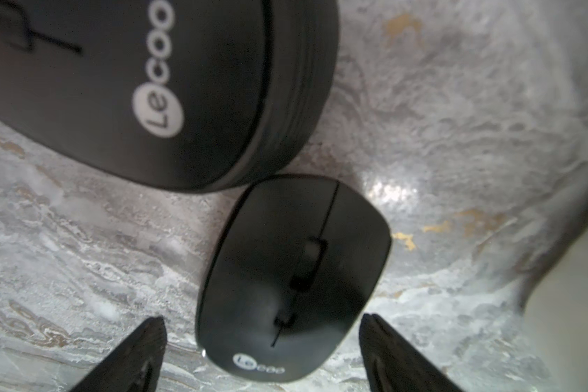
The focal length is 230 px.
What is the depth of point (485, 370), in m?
0.14
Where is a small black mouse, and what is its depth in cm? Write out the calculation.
Position in the image: (299, 259)
Endpoints: (217, 245), (360, 312)
Apparent size = √((360 - 217)² + (312 - 245)²) = 158 px
True size ≈ 5.3 cm
Distance from the camera = focal length · true size / apparent size = 230 · 5.3 / 158 = 7.7 cm
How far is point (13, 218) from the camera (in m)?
0.10
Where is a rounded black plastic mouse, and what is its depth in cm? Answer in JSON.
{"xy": [169, 78], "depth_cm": 3.9}
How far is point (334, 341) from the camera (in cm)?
8.5
